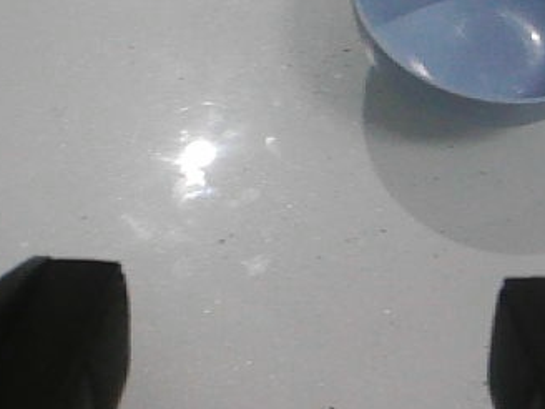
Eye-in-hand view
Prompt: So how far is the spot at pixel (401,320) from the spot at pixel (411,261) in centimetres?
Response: 2.7

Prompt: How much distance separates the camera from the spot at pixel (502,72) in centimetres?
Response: 39.6

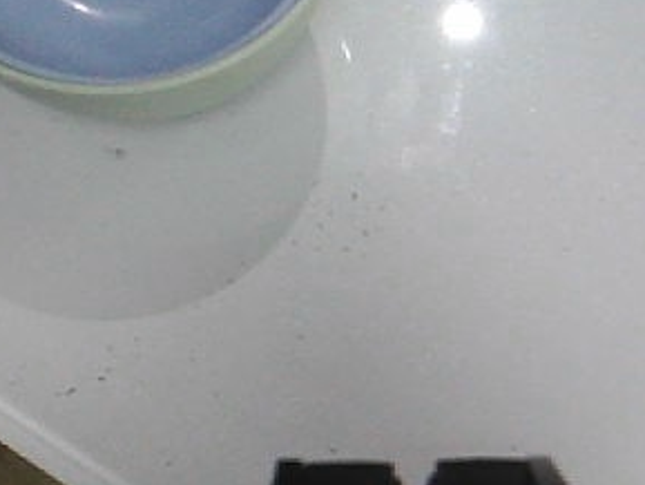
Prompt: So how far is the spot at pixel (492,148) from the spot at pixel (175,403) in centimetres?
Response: 13.1

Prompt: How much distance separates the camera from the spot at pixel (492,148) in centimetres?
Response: 36.3

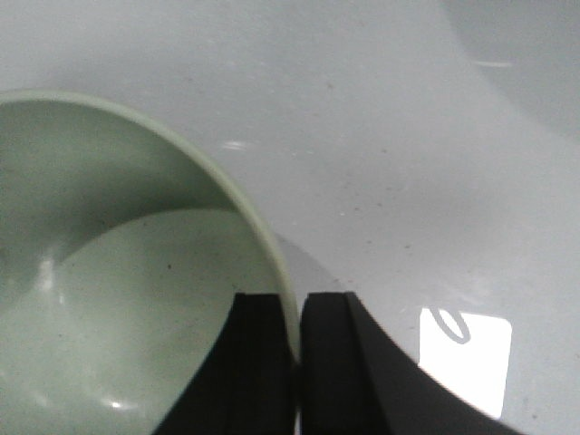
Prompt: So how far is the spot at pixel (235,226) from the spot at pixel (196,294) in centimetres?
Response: 2.9

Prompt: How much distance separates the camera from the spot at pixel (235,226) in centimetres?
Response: 16.4

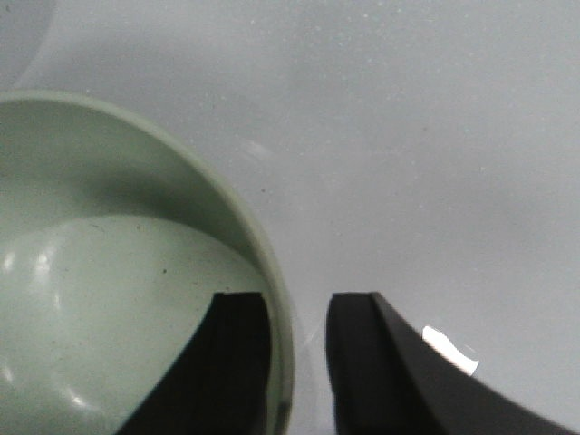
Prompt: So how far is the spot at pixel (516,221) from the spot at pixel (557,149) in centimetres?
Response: 2.6

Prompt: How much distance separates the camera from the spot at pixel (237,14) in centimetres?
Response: 16.1

